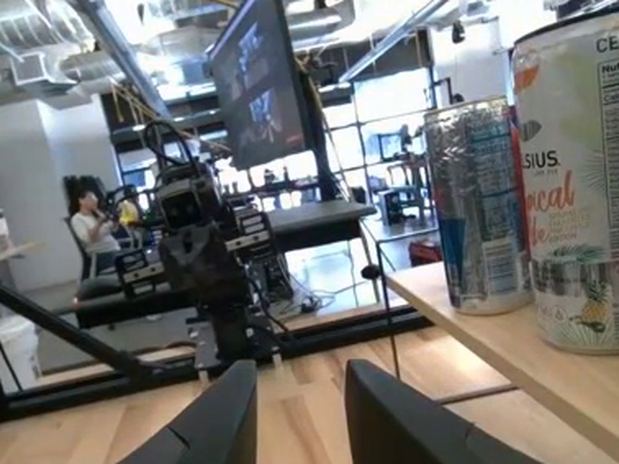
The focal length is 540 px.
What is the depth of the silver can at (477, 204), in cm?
34.1
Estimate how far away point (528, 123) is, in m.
0.253
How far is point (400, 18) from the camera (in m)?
4.634
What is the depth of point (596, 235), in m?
0.241
